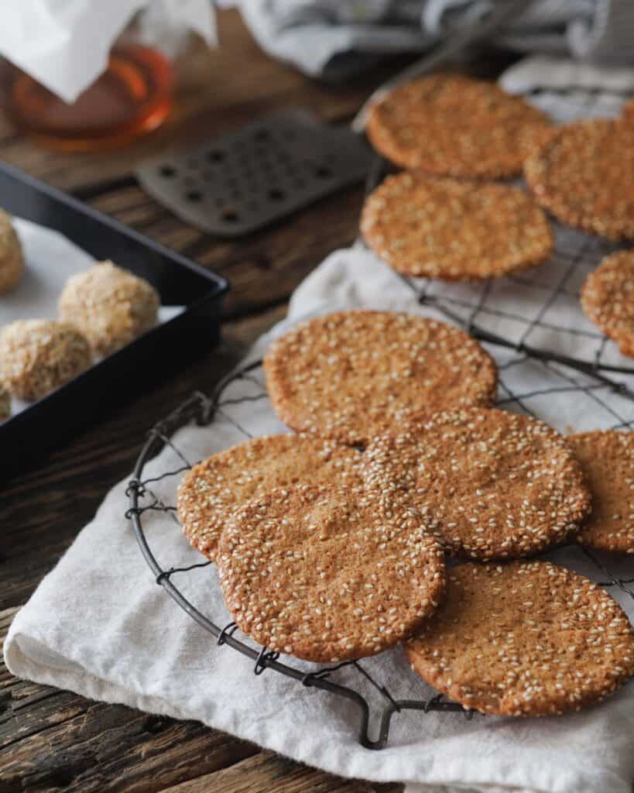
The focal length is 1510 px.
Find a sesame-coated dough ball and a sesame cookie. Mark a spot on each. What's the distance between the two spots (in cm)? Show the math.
Sesame-coated dough ball: at (108, 306), depth: about 55.1 cm
Sesame cookie: at (373, 372), depth: about 54.0 cm
Offset in the image plane: about 9.9 cm
Depth offset = 55.1 - 54.0 = 1.1 cm
Distance = sqrt(offset in the image plane^2 + depth offset^2) = sqrt(9.9^2 + 1.1^2) = 10.0 cm
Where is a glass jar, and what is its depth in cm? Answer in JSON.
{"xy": [101, 101], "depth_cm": 67.5}
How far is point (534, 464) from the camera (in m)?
0.501
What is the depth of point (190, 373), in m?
0.578
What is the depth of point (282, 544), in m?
0.472
